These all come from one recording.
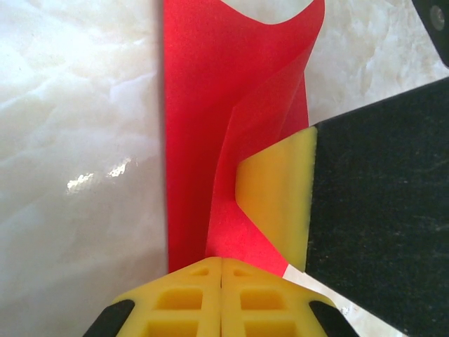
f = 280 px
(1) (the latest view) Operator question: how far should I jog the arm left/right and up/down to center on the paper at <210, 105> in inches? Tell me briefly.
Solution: 0.2 inches left and 1.8 inches up should do it.
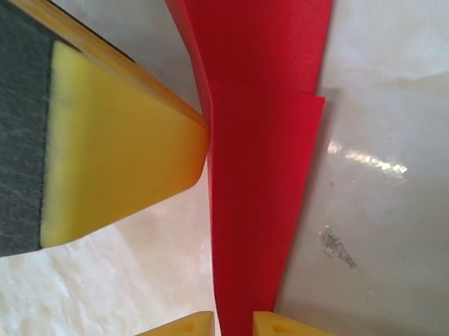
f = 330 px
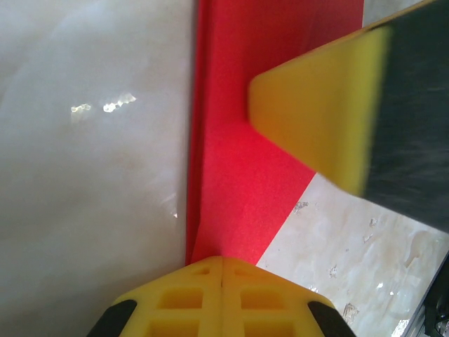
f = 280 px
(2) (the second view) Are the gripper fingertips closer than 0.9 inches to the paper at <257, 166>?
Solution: No
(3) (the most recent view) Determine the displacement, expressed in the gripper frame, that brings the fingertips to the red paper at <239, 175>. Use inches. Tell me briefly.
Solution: Looks like 0.2 inches right, 1.2 inches up and 0.6 inches forward.
